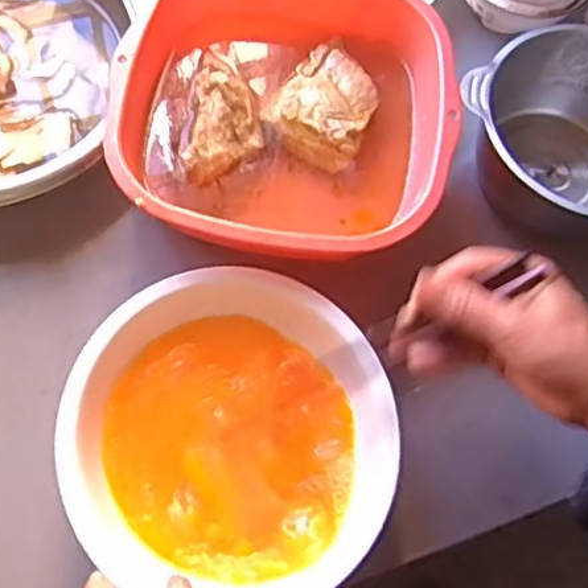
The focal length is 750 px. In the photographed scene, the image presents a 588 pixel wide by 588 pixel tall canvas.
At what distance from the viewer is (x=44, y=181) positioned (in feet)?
1.93

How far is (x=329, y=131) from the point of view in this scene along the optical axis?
61.2 centimetres

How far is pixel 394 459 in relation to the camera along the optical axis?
0.53 metres

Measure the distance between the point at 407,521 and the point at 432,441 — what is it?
0.06 meters

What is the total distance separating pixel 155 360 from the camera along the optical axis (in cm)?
56.0

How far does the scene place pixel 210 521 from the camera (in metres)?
0.55

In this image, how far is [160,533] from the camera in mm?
541

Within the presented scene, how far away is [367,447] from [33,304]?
11.11 inches

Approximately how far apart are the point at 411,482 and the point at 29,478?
0.28m

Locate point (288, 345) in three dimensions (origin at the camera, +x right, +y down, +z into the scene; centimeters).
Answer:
(-0.5, 3.5, 58.6)

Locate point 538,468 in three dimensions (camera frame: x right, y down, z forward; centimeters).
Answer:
(17.8, 12.2, 60.2)

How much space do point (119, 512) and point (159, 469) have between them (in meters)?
0.04

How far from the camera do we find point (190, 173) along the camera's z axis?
59.1 cm

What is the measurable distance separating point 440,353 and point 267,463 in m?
0.15

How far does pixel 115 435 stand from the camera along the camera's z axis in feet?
1.80

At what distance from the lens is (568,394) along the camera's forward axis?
1.536 feet

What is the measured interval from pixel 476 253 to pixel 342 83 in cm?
21.7

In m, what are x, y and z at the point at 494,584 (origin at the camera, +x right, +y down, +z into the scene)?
(0.303, 0.431, 1.286)
